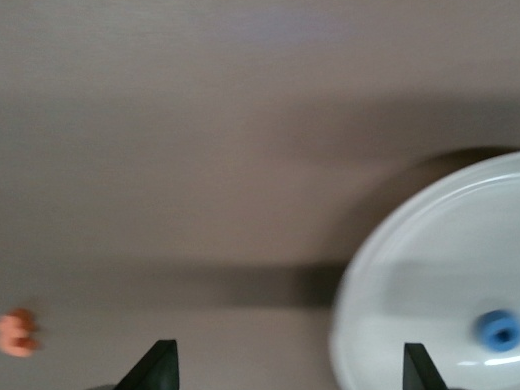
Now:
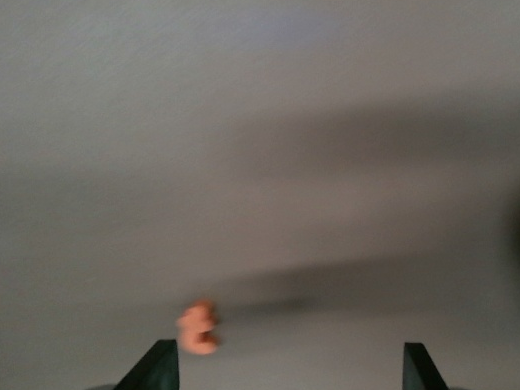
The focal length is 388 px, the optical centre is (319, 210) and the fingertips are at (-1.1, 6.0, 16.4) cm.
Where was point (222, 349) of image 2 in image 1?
[40, 354]
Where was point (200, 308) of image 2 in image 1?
[13, 317]
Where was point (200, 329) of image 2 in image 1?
[14, 334]
